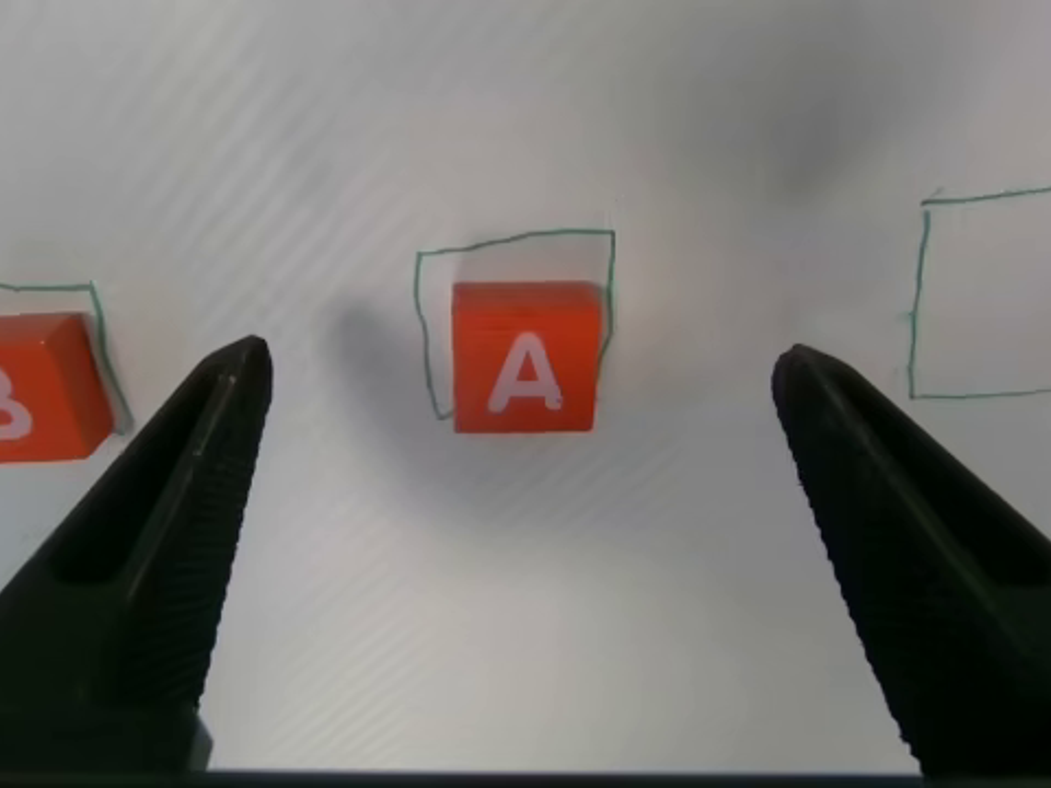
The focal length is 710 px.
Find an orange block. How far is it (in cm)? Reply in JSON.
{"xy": [5, 368], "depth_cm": 14.3}
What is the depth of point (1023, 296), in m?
0.154
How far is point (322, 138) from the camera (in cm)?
13.9
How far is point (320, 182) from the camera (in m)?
0.142
